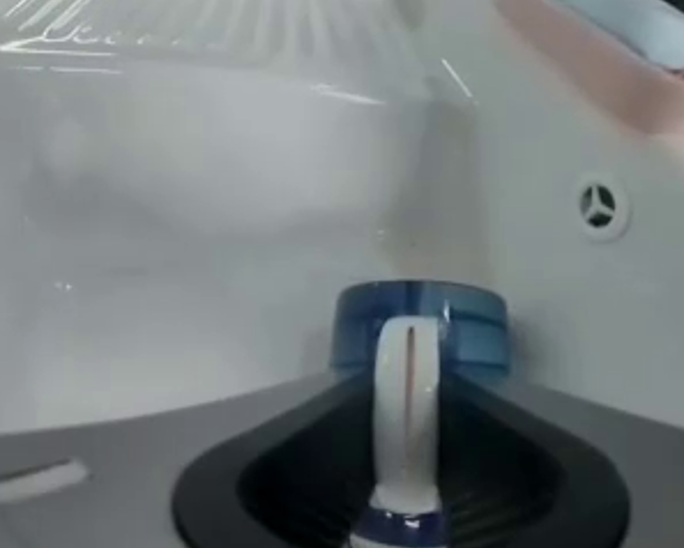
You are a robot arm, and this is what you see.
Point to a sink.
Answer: 127,150
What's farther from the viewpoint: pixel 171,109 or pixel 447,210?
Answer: Pixel 447,210
